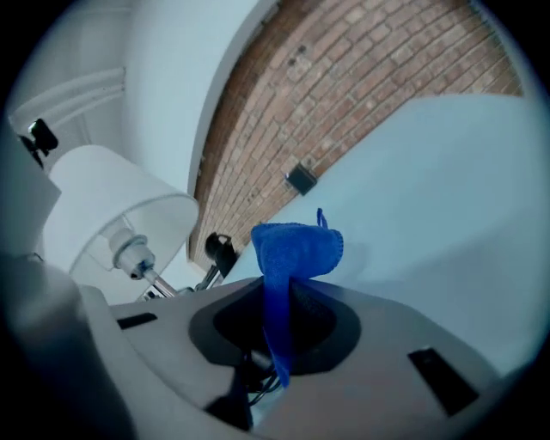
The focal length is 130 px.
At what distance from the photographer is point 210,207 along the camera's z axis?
48.12 inches

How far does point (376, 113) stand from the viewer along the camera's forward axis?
372mm

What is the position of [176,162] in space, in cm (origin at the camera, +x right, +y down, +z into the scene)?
(-77.1, -41.1, 80.4)

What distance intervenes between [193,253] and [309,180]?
121.80 inches

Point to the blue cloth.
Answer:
(292, 249)

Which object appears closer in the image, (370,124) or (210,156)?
(370,124)

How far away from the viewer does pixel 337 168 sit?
499 mm

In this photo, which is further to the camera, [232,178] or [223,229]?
[223,229]

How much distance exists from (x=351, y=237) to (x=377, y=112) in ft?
1.869

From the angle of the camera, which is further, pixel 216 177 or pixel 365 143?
pixel 216 177

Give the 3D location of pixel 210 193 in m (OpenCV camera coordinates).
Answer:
(-0.610, -0.207, 1.087)

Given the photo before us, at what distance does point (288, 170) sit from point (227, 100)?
52.6 centimetres

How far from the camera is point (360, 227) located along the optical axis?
195 mm

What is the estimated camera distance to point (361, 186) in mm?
267

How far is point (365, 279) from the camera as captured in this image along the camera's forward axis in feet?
0.428

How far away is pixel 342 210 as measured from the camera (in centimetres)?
27.2

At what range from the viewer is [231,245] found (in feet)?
3.369

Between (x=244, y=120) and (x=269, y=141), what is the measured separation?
0.183 m
